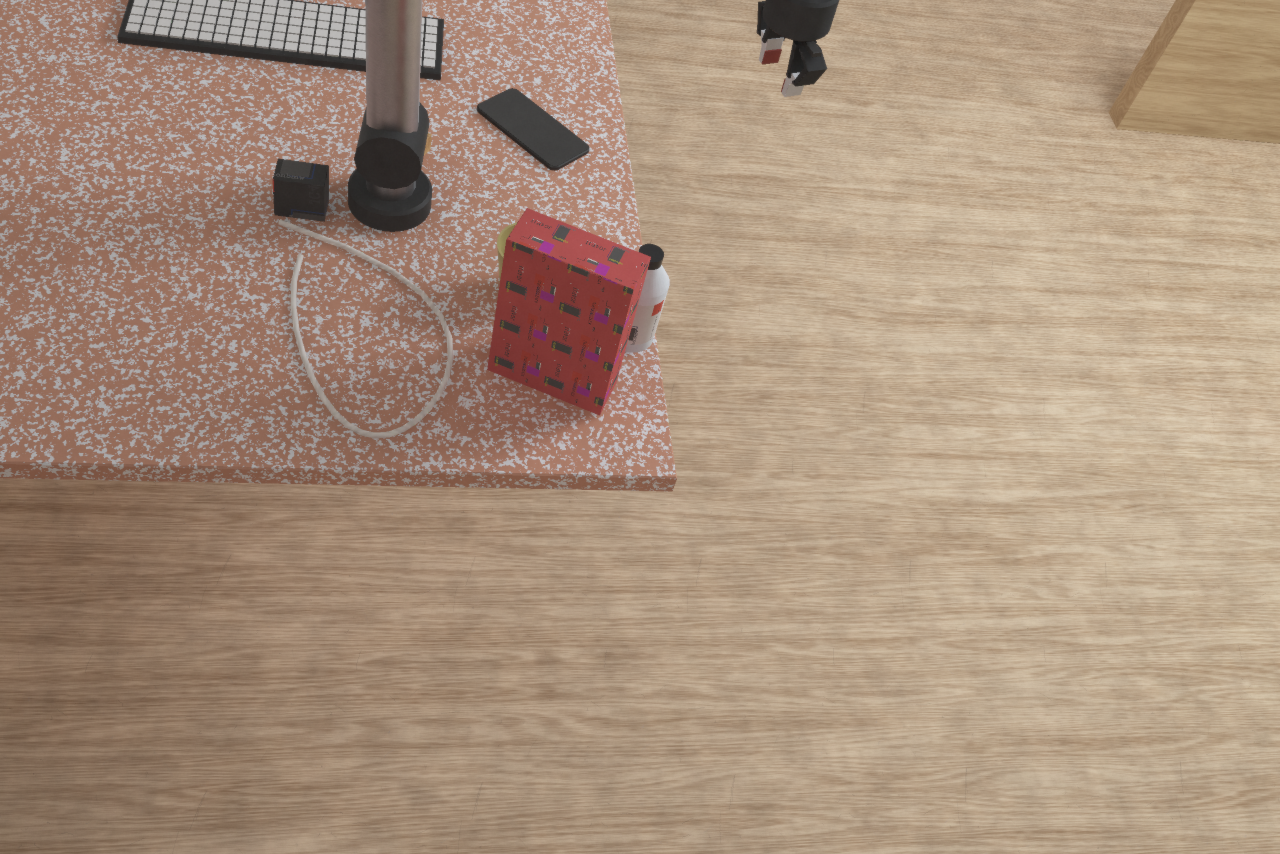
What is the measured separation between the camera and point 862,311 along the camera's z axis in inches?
100.37

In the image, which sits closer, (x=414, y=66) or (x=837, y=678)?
(x=414, y=66)

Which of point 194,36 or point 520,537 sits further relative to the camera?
point 520,537

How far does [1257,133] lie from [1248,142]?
0.030 m

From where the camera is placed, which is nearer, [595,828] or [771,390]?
[595,828]

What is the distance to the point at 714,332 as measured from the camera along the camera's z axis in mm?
2436

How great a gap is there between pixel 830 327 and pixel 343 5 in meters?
1.124

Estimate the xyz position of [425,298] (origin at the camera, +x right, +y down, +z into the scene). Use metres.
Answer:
(-0.261, -0.156, 1.532)

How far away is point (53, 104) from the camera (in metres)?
1.621

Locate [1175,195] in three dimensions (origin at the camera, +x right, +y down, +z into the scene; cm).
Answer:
(127.2, -55.0, 299.2)

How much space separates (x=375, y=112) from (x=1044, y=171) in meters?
1.951

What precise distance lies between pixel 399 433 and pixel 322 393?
99 mm

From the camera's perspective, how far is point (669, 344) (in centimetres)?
239.5

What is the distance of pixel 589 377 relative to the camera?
143.7 centimetres

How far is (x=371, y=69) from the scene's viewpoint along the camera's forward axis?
56.52 inches

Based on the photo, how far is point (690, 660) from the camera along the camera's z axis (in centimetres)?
199.3

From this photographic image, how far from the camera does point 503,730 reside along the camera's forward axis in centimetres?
186.4
